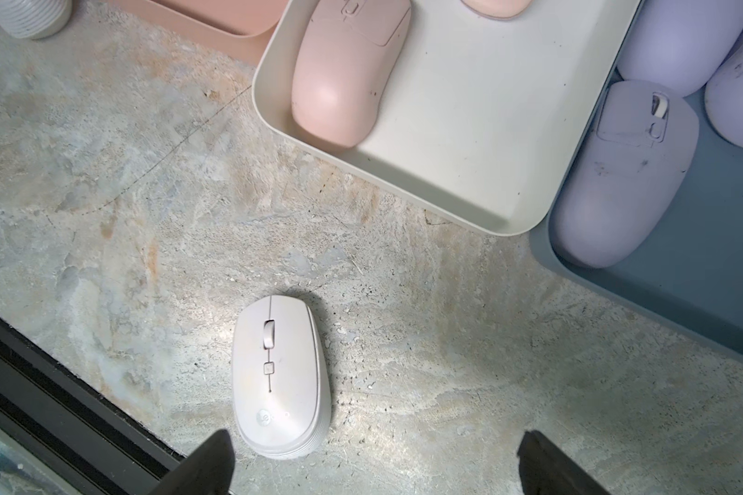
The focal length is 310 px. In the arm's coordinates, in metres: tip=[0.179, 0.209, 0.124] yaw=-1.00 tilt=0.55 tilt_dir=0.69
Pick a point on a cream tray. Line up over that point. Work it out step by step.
Cream tray: pixel (463, 141)
Where the gripper would land: (384, 367)
Offset right in the picture: about 0.054 m
Offset up in the picture: about 0.147 m
Picture right, in the arm's axes = (cos(yaw), sin(yaw)) = (cos(-1.00), sin(-1.00)) = (0.540, -0.841)
Picture up, in the arm's axes = (-sin(yaw), cos(yaw)) = (0.841, 0.540)
Move = offset right * picture right + offset up * picture up = 0.054 * (0.540, -0.841) + 0.147 * (0.841, 0.540) = (0.153, 0.034) m
New position = tip + move = (0.179, 0.209) + (0.153, 0.034) = (0.332, 0.243) m
Length of the move = sqrt(0.153^2 + 0.034^2) = 0.157 m
Lined up to begin with (within 0.02 m)? 0.157 >= 0.02, so no
